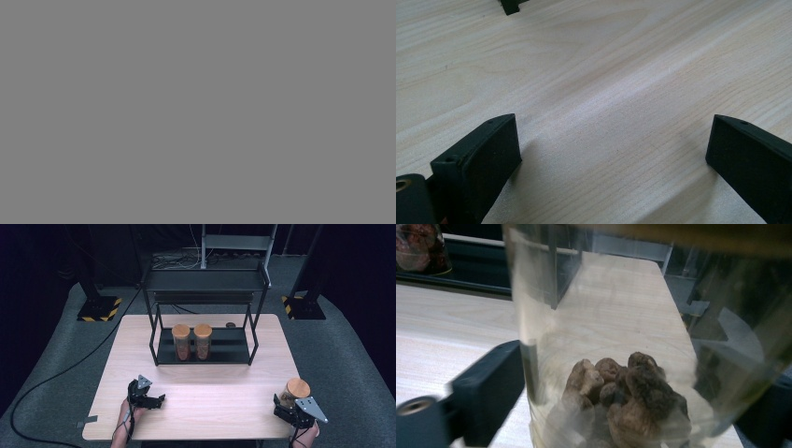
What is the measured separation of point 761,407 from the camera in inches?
2.65

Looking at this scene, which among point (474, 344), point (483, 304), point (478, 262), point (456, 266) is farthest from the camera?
point (478, 262)

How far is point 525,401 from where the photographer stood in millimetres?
158

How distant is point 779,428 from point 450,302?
32.9 cm

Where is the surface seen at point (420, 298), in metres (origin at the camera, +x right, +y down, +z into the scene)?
(-0.230, -0.049, 0.268)

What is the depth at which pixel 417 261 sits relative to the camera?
0.28 m

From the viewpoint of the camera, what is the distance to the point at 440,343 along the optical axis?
0.20 metres

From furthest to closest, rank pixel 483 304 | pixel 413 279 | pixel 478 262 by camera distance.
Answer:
pixel 478 262 → pixel 413 279 → pixel 483 304

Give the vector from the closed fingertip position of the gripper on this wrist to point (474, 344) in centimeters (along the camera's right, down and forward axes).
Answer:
(-13.2, 0.3, 9.5)

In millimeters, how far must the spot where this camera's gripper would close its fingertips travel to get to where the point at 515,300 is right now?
208

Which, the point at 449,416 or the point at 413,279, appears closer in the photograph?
the point at 449,416

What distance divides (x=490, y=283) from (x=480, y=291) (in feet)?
0.08

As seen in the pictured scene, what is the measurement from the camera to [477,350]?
201mm

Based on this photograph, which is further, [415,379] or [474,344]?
[474,344]

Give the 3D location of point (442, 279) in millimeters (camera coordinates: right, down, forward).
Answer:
(-211, -78, 280)

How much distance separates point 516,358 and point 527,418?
84mm

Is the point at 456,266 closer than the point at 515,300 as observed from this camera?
No

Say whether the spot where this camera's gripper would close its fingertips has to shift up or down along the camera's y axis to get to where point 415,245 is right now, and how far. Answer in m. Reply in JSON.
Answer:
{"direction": "up", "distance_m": 0.127}

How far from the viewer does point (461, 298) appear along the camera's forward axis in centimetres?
27.7

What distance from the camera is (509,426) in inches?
5.58

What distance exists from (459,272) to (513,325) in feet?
0.51

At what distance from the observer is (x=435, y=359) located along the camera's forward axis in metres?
0.19

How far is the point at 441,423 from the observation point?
0.05m

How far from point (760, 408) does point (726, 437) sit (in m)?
0.10

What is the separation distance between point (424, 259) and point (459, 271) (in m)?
0.04

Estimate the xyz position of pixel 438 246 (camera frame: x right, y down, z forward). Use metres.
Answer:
(-0.222, -0.127, 0.288)

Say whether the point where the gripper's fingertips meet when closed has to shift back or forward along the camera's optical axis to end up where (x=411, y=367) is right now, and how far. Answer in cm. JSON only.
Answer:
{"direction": "forward", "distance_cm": 6.4}
